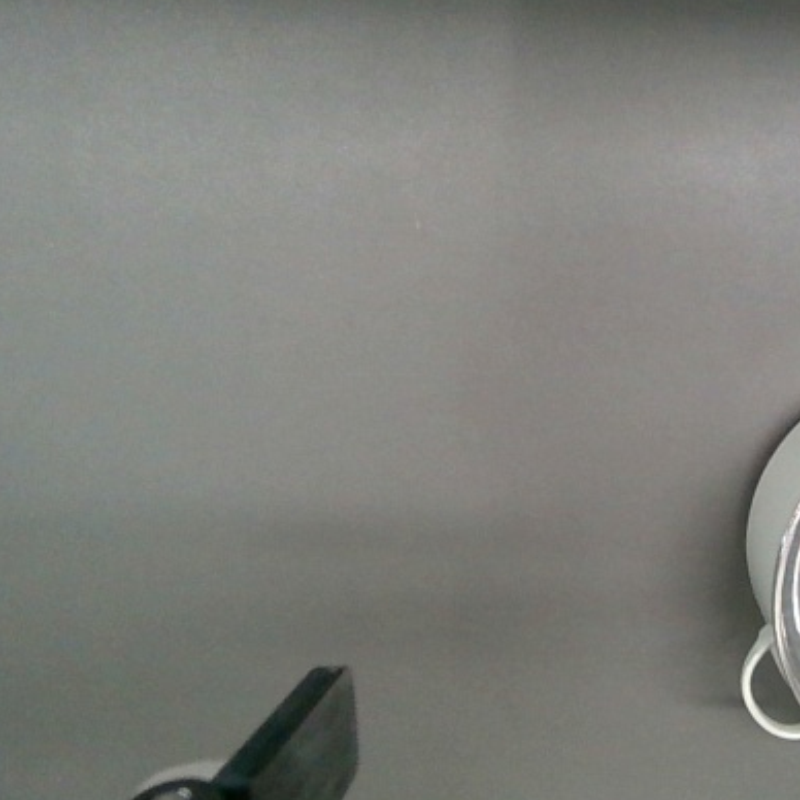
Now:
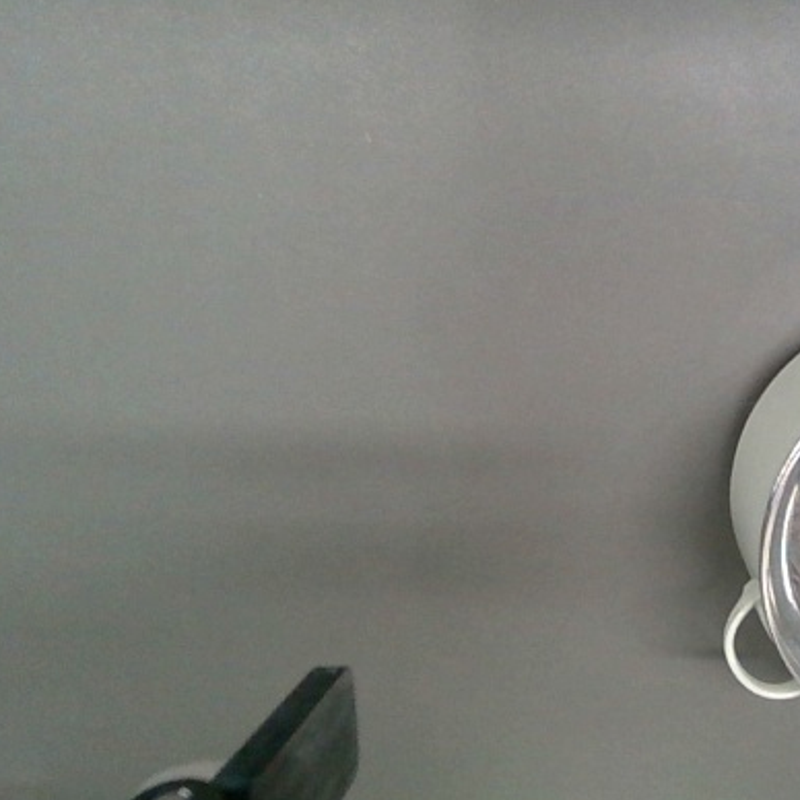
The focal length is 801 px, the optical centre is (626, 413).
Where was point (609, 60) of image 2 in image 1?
[631, 155]
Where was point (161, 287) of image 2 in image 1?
[230, 357]
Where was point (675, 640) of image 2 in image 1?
[696, 688]
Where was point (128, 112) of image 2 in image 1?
[209, 205]
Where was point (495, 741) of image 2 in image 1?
[524, 787]
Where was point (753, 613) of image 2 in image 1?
[768, 655]
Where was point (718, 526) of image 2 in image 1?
[736, 578]
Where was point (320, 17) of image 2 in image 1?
[378, 122]
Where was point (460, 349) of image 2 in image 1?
[496, 412]
